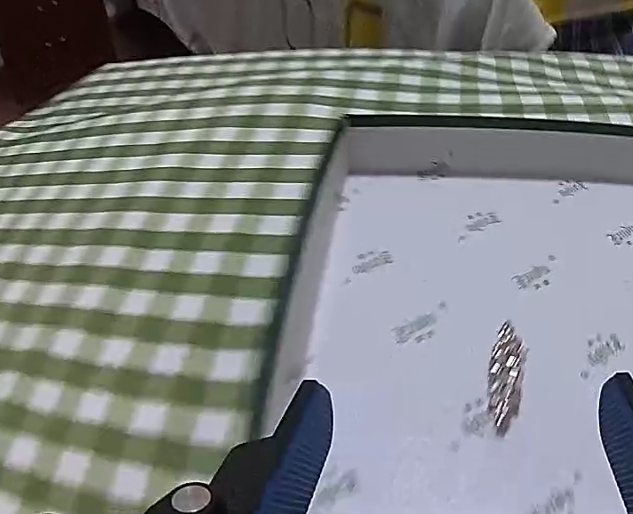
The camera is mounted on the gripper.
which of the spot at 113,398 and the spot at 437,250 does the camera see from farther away The spot at 437,250
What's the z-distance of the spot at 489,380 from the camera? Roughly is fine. 8 inches
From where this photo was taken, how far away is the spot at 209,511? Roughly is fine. 3 inches
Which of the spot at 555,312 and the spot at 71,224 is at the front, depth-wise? The spot at 555,312
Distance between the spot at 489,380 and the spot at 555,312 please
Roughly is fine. 2 inches
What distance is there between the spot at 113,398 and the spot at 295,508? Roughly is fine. 6 inches
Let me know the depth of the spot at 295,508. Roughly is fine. 4 inches
